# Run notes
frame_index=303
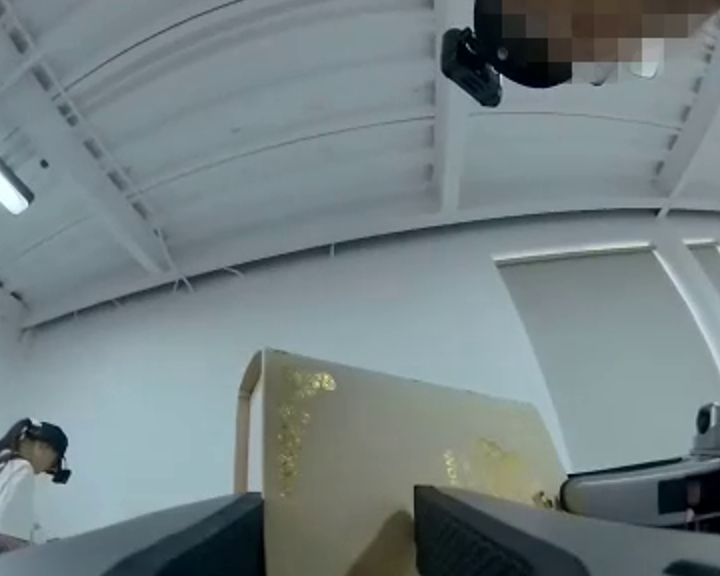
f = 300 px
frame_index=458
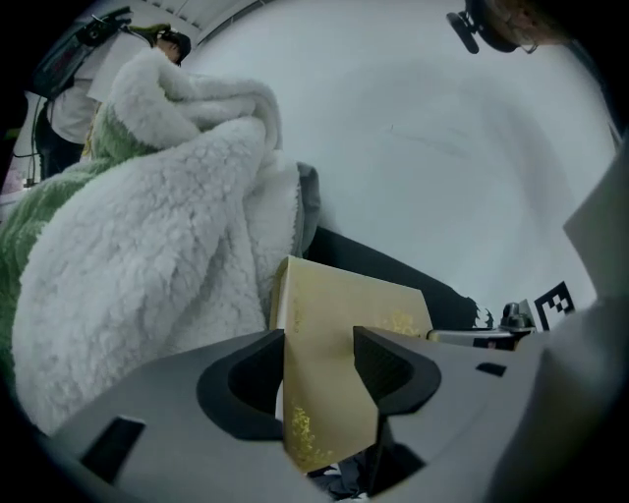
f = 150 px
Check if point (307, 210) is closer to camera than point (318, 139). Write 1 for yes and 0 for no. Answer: 1
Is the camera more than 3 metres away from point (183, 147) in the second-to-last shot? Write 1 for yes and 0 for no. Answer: 0
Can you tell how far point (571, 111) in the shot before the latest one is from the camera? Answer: 1.39 metres.
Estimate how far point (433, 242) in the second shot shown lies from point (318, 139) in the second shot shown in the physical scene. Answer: 0.44 metres.
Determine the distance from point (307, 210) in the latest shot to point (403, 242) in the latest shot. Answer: 0.23 metres.
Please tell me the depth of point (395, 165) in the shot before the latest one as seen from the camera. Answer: 1.64 metres.
